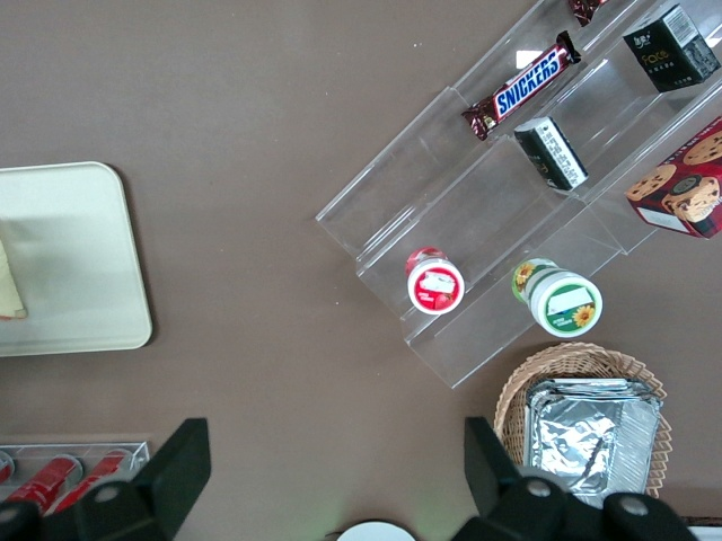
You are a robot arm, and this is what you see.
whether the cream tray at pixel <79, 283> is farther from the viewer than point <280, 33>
Yep
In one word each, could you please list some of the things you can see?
tray, basket, foil, rack, box, cans
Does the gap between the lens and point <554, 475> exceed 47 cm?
Yep
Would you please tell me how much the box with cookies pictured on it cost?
I'm sorry, but the photo doesn't show what the cookie box cost.
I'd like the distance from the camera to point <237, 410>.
66.6 cm
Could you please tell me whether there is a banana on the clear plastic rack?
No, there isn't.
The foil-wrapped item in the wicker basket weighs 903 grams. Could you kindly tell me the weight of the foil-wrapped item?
903 grams
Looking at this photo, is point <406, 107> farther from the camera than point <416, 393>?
Nope
